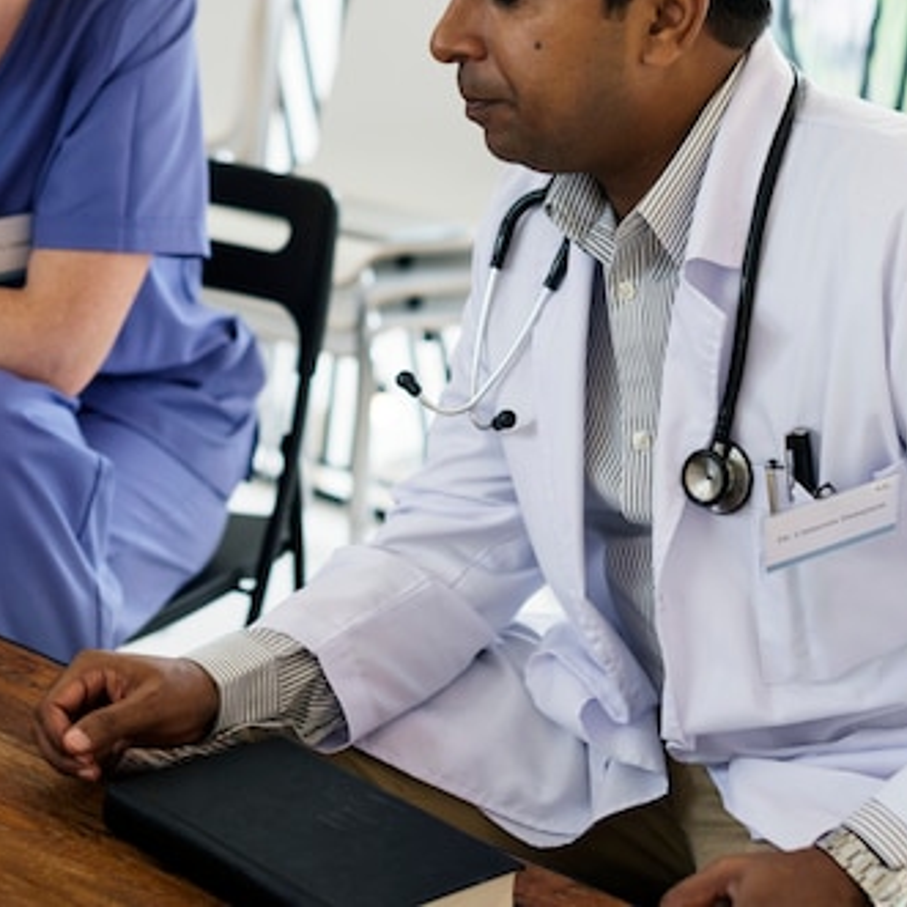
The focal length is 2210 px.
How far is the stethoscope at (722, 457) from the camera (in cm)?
150.5
